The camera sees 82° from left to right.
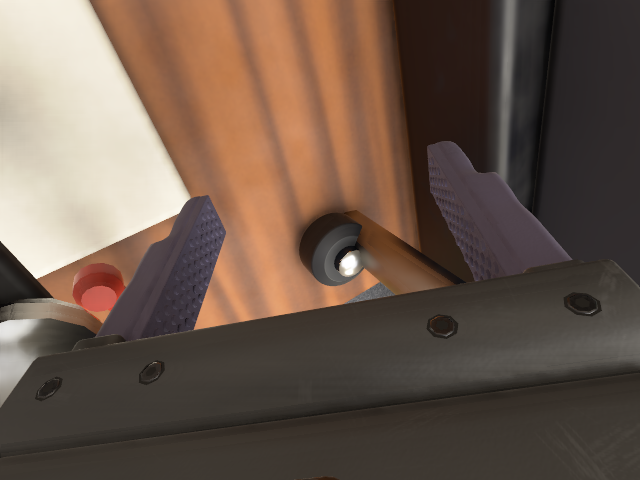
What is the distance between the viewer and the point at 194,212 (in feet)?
0.46

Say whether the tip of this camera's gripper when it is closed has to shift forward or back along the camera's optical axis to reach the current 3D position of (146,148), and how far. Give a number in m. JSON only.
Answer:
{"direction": "forward", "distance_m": 0.023}

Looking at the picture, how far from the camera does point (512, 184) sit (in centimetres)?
20.9

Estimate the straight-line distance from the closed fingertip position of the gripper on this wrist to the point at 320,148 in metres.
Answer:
0.09

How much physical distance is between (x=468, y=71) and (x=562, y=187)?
80 mm

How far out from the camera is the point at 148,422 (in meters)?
0.06

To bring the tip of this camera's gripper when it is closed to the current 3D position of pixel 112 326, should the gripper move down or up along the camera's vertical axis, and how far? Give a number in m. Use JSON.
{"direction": "down", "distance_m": 0.042}

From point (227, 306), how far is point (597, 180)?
0.727ft

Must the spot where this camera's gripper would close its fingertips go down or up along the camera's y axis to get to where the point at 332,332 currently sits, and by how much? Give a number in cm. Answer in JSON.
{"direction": "down", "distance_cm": 3.5}

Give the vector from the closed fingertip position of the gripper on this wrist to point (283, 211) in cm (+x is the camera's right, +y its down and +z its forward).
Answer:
(-2.3, 0.1, 8.8)

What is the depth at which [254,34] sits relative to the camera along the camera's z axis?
0.19m

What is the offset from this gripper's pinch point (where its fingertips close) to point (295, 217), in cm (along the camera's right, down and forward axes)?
(-1.6, 0.5, 9.4)

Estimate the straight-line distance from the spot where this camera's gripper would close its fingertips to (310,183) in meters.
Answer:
0.09

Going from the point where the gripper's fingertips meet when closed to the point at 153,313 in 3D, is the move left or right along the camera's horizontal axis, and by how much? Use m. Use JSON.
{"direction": "left", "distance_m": 0.045}

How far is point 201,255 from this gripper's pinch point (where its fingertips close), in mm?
52

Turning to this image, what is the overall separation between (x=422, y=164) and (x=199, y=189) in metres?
0.15

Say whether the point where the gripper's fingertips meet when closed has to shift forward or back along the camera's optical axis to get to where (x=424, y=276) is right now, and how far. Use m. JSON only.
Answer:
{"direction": "forward", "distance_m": 0.046}

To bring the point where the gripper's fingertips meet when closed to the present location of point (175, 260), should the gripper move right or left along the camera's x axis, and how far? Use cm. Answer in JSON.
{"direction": "left", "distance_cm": 4.5}

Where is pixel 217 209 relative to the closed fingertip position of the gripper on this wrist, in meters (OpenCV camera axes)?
(-0.060, 0.002, 0.066)

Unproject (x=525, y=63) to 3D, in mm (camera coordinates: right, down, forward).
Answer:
(96, -83, 173)
